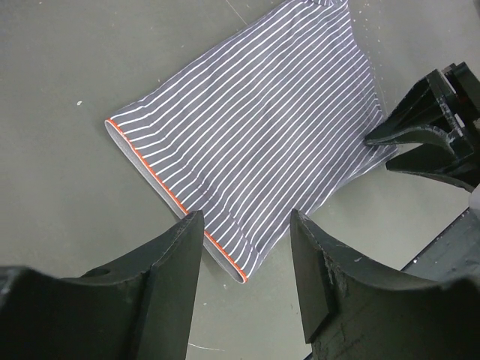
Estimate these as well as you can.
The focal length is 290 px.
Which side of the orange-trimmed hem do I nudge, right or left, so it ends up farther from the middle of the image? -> right
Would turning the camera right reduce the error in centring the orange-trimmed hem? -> no
